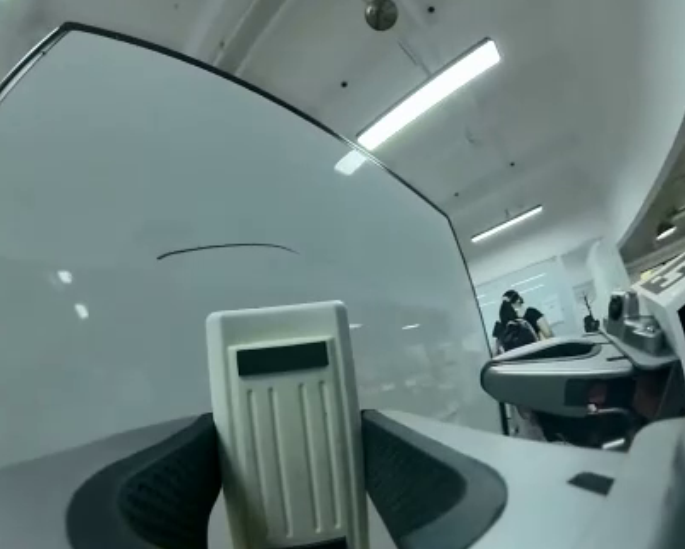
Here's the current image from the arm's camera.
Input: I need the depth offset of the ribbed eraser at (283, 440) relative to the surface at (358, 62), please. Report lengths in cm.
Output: -196.6 cm
